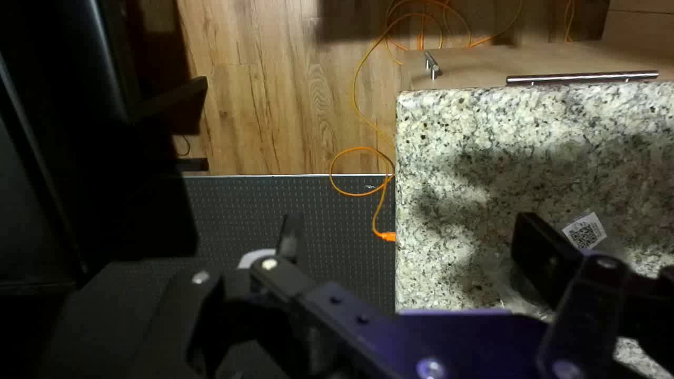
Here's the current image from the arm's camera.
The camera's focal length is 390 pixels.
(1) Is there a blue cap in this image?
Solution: no
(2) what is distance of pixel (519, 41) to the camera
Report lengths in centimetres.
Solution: 125.4 centimeters from the camera.
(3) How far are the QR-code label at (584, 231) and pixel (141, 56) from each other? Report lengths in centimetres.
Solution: Roughly 148.7 centimeters in a straight line.
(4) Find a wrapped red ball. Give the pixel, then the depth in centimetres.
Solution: I can't tell, because I don't see any wrapped red ball.
